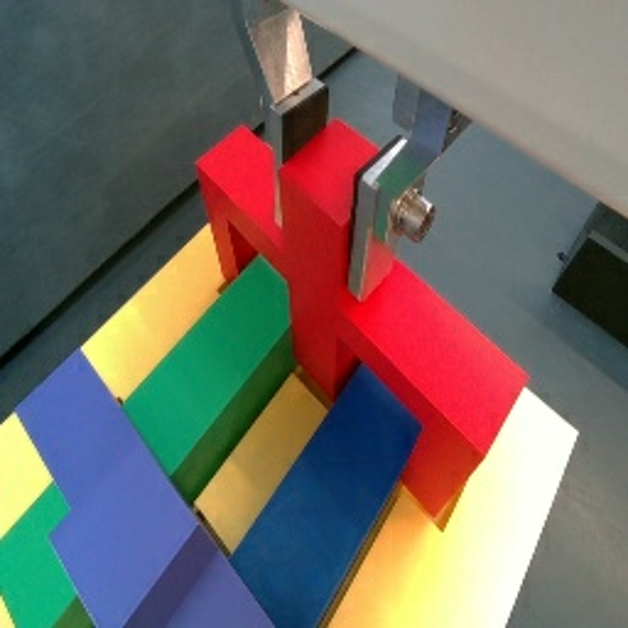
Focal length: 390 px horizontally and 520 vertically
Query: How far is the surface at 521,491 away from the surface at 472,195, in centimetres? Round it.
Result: about 22 cm
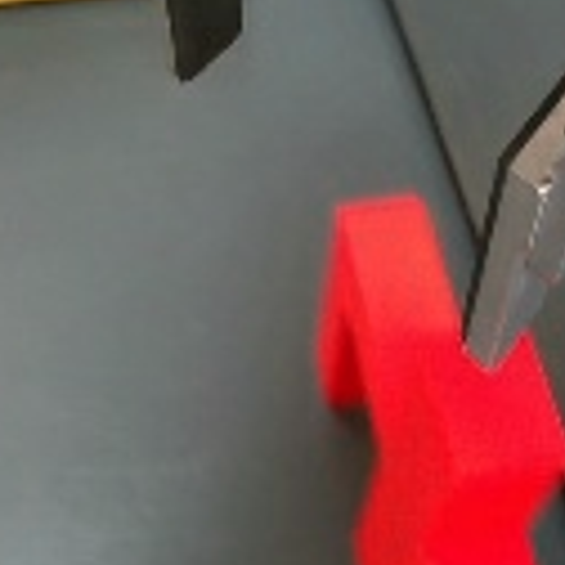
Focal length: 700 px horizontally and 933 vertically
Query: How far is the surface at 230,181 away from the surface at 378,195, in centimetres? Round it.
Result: about 7 cm
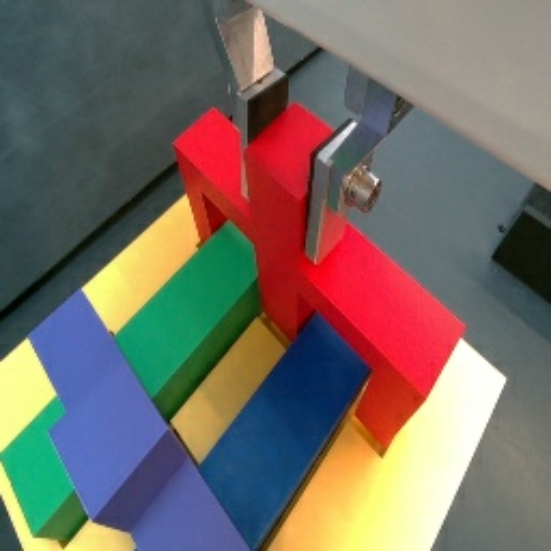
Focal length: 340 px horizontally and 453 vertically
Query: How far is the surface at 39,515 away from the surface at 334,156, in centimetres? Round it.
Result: about 17 cm
